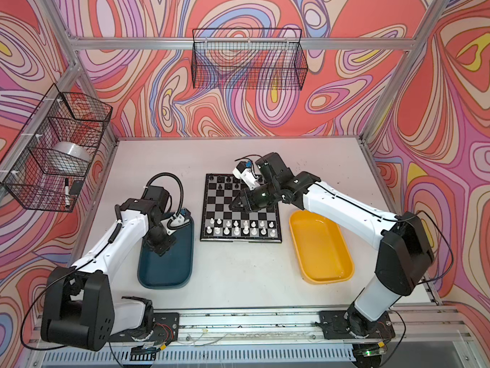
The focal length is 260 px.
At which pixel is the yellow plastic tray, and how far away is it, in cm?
(323, 254), 89.7 cm
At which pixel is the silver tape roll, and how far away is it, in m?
(67, 152), 0.745 m
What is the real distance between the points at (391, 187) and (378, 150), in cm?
18.5
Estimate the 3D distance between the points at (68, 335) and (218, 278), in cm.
49.4
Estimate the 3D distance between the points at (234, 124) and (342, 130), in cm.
52.7
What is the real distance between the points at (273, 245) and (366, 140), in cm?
75.0
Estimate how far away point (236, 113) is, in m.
1.183
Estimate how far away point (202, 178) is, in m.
1.103
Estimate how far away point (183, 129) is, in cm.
123.8
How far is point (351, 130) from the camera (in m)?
1.269
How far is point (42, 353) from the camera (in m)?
0.709
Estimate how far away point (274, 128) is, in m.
1.245
